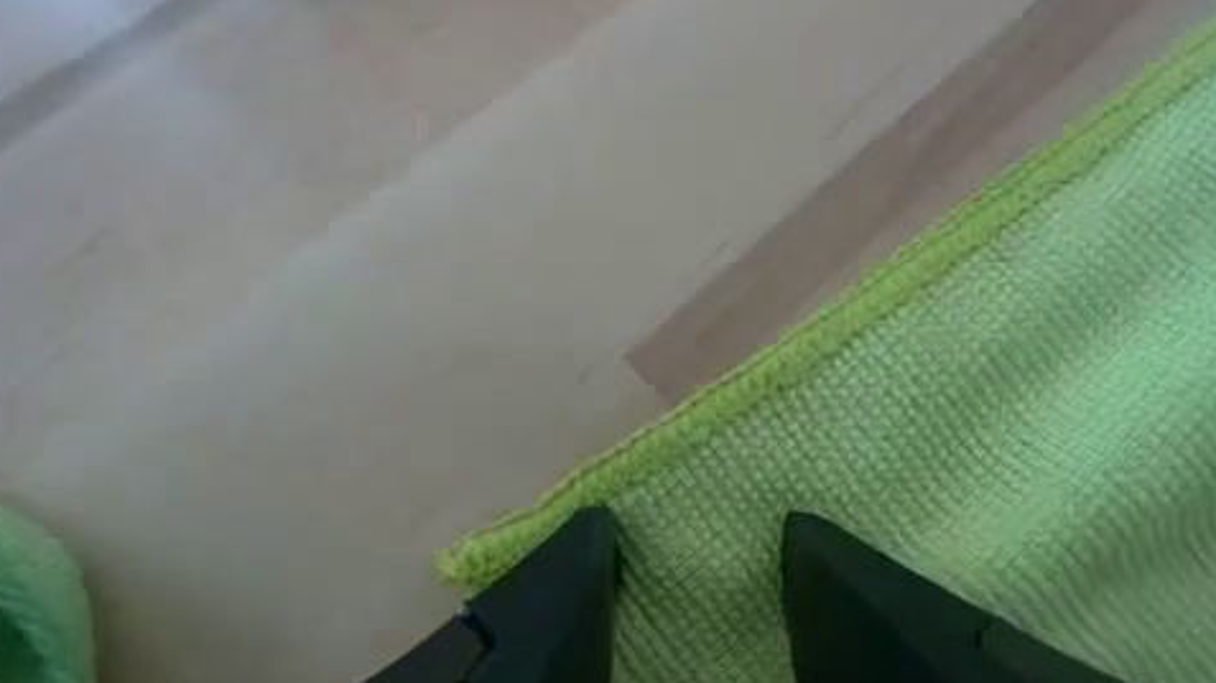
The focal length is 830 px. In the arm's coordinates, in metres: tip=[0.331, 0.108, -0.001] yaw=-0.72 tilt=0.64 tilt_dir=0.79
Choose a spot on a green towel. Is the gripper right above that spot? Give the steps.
Green towel: at (1100, 409)
Going straight down, the gripper lands at: (697, 546)
Offset right in the image ≈ 0.051 m
Offset up in the image ≈ 0.017 m
Image right, in the arm's axes = (cos(yaw), sin(yaw)) = (cos(-0.72), sin(-0.72)) = (0.752, -0.659)
Image up, in the arm's axes = (-sin(yaw), cos(yaw)) = (0.659, 0.752)
Move = offset right × image right + offset up × image up = 0.051 × (0.752, -0.659) + 0.017 × (0.659, 0.752) = (0.050, -0.021) m
New position = tip + move = (0.331, 0.108) + (0.050, -0.021) = (0.381, 0.087) m
Length of the move = √(0.050² + (-0.021)²) = 0.054 m
Lined up (within 0.02 m)? 0.054 ≥ 0.02, so no
